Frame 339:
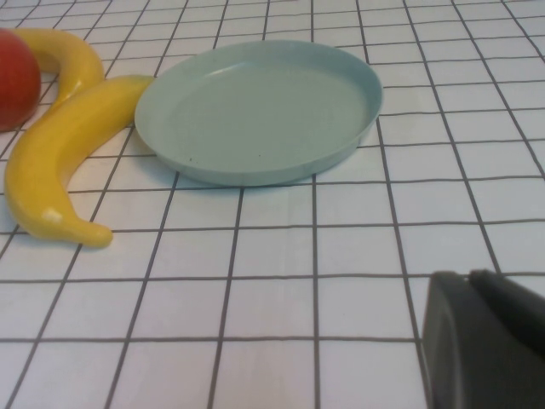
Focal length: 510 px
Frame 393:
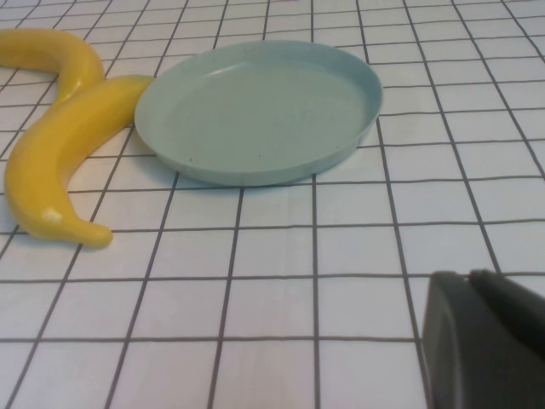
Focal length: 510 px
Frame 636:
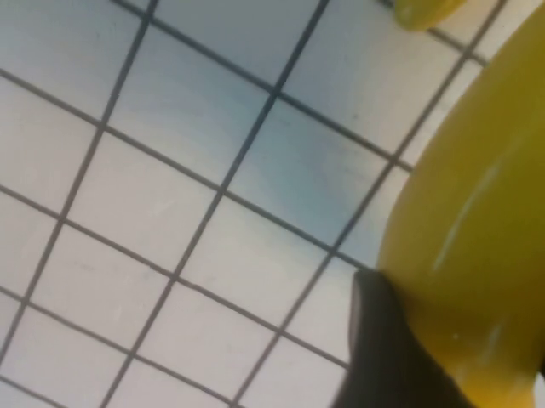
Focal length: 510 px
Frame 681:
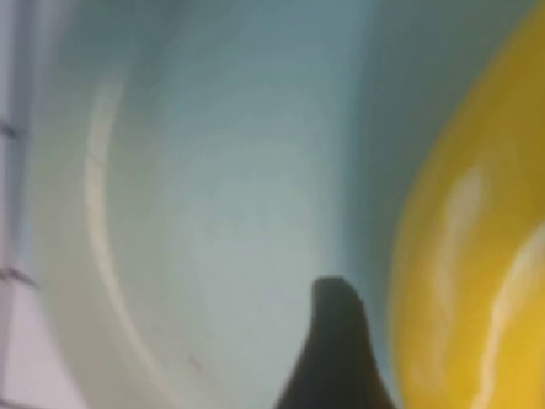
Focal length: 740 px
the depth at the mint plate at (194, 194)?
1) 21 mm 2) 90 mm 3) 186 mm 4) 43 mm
3
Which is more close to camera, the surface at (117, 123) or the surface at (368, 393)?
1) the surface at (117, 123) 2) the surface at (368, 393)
2
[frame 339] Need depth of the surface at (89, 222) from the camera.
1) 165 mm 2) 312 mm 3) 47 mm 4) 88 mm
2
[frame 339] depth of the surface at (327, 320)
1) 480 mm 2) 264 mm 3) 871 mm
2
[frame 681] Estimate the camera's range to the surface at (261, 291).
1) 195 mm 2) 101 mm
1
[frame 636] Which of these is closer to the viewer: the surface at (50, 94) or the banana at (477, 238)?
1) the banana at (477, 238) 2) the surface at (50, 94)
1
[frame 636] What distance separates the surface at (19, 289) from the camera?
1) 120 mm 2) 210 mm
2
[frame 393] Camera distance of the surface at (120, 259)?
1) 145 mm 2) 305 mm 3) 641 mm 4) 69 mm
2
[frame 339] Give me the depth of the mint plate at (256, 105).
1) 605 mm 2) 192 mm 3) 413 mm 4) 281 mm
3
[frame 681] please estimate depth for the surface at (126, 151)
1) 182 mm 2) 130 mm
1
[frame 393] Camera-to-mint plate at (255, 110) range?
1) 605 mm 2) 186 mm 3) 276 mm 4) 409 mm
4
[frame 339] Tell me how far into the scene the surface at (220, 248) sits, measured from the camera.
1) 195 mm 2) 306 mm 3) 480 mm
2
